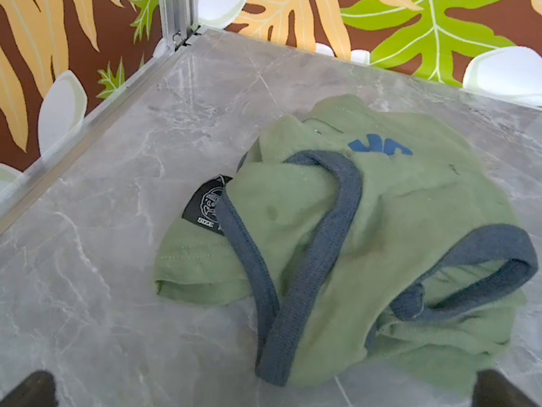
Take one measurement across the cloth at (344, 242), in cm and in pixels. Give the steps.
Real size ≈ 18.6 cm
Edge pixels: (243, 159), (490, 364)
Size in pixels = √((490 - 243)² + (364 - 159)²) = 321 px
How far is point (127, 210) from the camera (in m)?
0.315
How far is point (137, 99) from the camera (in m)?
0.413
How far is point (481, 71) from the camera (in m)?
0.482
